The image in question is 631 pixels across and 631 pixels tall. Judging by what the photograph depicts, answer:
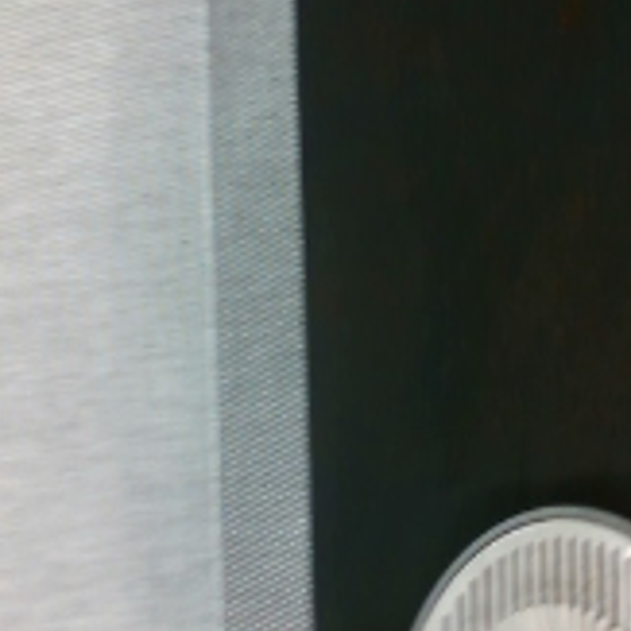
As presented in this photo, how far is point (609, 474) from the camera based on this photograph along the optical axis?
1.339 feet

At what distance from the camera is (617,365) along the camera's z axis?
0.409 meters

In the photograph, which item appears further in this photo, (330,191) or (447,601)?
(330,191)

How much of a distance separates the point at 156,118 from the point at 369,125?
99mm

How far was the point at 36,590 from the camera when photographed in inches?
17.64

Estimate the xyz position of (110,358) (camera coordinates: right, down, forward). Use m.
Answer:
(-0.095, 0.013, 0.446)

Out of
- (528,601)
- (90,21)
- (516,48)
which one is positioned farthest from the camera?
(90,21)

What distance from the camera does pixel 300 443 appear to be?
0.431 meters

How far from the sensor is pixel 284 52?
1.437 ft

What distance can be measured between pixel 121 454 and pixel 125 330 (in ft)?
0.125

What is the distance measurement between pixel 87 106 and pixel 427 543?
0.207 meters

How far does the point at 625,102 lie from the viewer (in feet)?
1.352

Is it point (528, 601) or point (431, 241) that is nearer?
point (528, 601)

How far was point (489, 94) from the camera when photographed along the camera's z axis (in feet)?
1.384

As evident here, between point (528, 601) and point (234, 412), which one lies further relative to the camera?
point (234, 412)

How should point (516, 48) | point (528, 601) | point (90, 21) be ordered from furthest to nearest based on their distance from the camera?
point (90, 21) > point (516, 48) > point (528, 601)

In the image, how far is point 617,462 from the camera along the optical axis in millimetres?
408

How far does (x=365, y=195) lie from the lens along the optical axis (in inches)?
16.91

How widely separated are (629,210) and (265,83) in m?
0.168

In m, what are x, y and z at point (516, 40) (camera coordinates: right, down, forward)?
(0.090, -0.082, 0.421)

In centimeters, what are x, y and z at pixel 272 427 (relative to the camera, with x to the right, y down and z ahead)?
(-1.9, 3.4, 43.3)

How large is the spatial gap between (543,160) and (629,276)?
0.050 metres

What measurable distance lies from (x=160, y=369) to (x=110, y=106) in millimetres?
85
